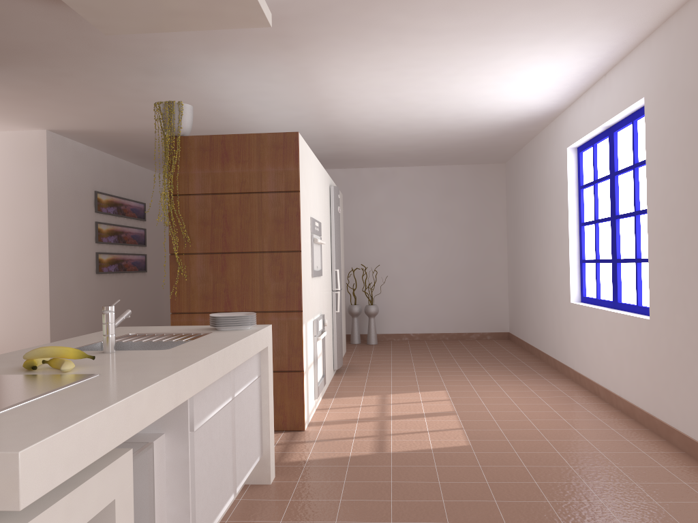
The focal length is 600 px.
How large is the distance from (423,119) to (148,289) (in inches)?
183

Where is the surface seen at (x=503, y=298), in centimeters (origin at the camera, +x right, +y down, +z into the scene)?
(219, 53, 858)

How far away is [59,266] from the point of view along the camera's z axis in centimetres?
613

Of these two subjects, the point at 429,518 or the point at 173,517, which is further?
the point at 429,518

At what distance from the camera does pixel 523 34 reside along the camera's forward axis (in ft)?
12.2

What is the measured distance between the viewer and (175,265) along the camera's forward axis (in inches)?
161

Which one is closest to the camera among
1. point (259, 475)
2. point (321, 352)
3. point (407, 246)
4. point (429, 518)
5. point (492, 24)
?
point (429, 518)

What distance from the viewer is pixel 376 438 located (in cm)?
383

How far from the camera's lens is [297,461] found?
3407 mm

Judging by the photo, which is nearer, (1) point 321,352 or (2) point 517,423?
(2) point 517,423

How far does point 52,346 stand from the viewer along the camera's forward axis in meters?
1.86

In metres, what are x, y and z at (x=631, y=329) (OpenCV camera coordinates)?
(1.95, 0.47, 4.18)

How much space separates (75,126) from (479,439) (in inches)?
185

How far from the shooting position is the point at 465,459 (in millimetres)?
3379

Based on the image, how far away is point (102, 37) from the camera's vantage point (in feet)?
11.9

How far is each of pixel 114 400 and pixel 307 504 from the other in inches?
64.4

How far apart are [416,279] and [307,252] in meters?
4.51

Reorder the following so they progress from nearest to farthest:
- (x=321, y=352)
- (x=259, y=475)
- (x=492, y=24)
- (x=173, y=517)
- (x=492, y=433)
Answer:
(x=173, y=517) → (x=259, y=475) → (x=492, y=24) → (x=492, y=433) → (x=321, y=352)

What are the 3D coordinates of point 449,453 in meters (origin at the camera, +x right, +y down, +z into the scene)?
(0.58, 1.11, 3.49)

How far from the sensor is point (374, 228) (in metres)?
8.71

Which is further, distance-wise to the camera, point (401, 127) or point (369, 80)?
point (401, 127)

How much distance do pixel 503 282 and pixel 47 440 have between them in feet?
26.1

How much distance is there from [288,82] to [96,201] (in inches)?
134
